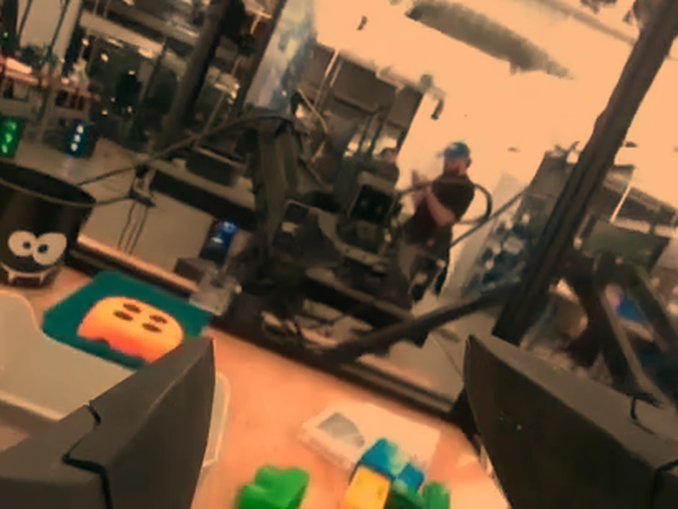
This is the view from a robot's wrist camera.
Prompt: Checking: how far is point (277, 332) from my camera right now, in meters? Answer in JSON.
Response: {"answer_m": 0.80}

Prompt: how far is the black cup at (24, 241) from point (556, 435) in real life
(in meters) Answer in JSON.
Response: {"answer_m": 0.56}

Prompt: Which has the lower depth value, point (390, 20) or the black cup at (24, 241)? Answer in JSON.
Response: {"answer": "black cup at (24, 241)"}

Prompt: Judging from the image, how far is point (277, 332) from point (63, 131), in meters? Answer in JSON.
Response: {"answer_m": 3.95}

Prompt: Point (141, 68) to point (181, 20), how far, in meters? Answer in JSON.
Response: {"answer_m": 0.48}

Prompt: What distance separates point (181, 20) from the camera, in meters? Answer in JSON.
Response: {"answer_m": 4.07}

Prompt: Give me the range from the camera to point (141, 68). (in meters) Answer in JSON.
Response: {"answer_m": 4.09}

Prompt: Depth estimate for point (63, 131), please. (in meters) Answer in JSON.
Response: {"answer_m": 4.00}

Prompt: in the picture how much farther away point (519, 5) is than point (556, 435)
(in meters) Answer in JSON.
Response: {"answer_m": 4.08}

